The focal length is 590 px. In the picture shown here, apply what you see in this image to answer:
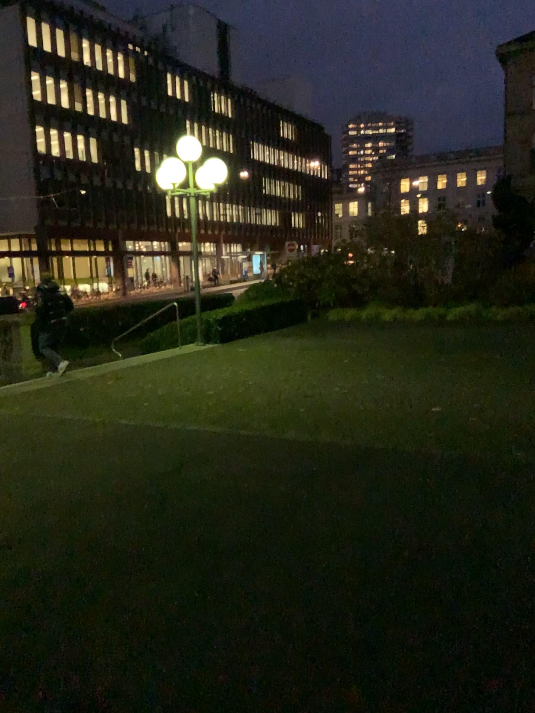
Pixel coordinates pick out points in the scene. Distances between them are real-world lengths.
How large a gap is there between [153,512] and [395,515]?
156 centimetres

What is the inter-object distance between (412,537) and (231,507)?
3.93ft

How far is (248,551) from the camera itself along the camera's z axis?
331 cm

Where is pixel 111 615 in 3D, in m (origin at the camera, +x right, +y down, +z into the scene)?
(-0.72, 1.24, 2.77)

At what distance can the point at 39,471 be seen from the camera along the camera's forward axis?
487 centimetres

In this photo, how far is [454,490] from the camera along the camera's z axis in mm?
4008

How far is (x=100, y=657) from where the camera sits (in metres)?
2.47

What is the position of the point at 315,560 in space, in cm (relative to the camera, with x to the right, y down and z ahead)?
(26, 113, 319)

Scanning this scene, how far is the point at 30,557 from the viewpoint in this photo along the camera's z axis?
3391 mm

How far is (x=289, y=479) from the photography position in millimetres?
4398

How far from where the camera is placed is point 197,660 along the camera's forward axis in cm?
243

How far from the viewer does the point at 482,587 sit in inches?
112

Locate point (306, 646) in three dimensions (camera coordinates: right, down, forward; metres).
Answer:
(0.17, 1.24, 2.48)

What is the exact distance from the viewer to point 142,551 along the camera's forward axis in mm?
3373
